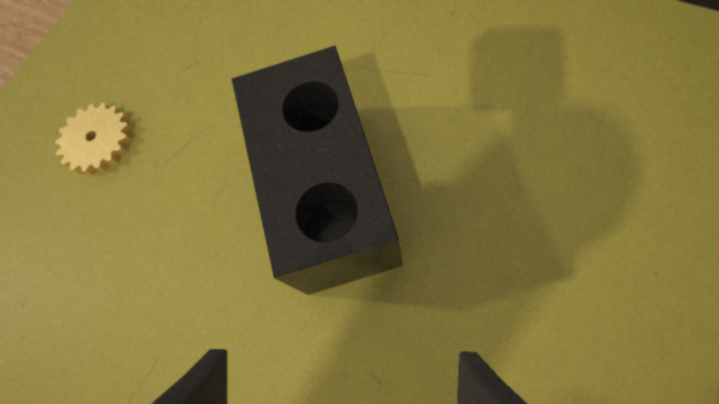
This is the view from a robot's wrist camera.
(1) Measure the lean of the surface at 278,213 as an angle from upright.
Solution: roughly 90°
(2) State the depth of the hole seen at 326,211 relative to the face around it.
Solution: roughly 2.9 cm
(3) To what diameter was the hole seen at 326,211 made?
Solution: roughly 2.8 cm
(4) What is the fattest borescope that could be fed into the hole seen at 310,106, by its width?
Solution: roughly 2.8 cm
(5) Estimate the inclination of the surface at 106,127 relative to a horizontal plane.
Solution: roughly 0°
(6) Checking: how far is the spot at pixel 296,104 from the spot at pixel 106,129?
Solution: roughly 15.2 cm
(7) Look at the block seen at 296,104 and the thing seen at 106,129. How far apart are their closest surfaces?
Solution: roughly 9.7 cm
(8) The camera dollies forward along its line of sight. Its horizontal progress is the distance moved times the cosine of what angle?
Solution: roughly 70°
